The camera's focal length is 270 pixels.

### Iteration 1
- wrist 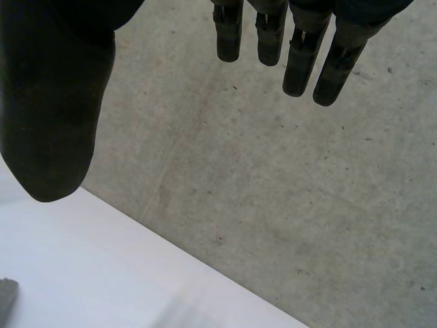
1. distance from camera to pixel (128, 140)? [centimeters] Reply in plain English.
That's 72.0 cm.
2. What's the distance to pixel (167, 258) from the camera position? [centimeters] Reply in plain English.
That's 62.0 cm.
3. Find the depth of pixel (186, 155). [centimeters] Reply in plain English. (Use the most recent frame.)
68.3 cm from the camera.
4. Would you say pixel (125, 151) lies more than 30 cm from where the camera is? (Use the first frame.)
Yes.

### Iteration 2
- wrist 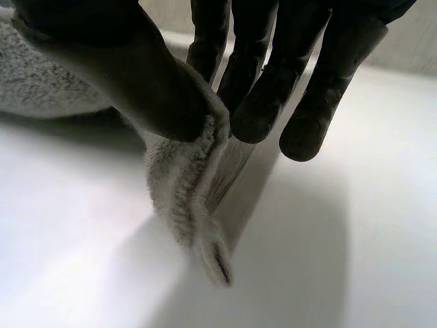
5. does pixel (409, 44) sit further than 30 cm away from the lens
Yes.
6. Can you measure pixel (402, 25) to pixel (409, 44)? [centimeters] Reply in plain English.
That's roughly 4.0 cm.

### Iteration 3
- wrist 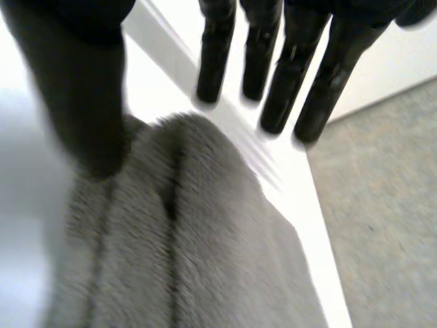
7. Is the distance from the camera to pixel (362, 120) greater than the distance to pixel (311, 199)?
Yes.
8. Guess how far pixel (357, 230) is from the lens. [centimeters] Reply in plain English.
I'd estimate 64.0 cm.
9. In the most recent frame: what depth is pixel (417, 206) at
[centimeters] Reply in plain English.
Estimated at 59.3 cm.
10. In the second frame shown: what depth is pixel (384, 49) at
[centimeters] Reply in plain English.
54.7 cm or so.
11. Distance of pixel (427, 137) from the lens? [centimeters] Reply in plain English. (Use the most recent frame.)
Somewhere near 65.8 cm.
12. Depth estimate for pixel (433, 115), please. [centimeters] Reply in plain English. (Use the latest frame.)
Estimated at 67.8 cm.
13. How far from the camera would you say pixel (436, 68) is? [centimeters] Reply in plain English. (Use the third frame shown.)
I'd say 71.0 cm.
